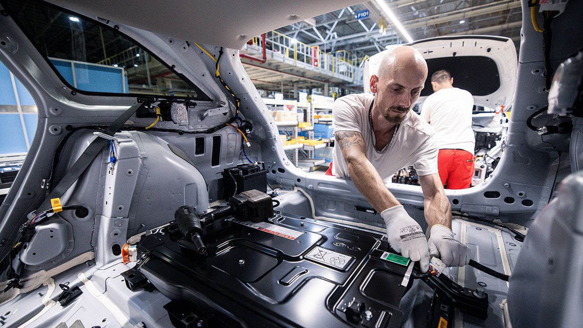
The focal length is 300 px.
> Width across the white work glove near 406,236, please. In millimeters, please.
roughly 102 millimetres
> what is distance of the silver chain necklace to the camera
In millimeters, please.
roughly 1281 millimetres
